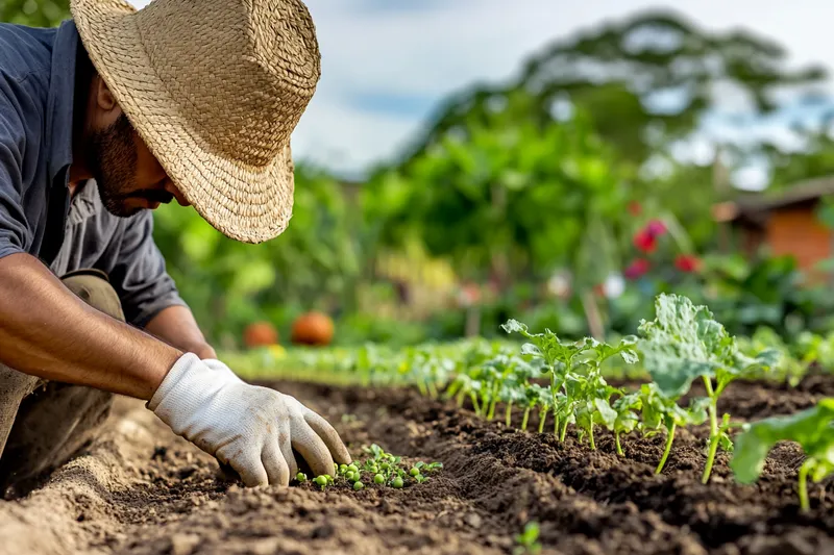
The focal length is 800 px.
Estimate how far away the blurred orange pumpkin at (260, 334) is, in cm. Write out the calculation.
Opposite edges: (243, 334), (278, 334)
Real span ≈ 38.1 cm
Span in the image = 278 - 243 = 35 px
Distance from the camera = focal length · real span / span in the image = 800 · 38.1 / 35 = 870.9 cm
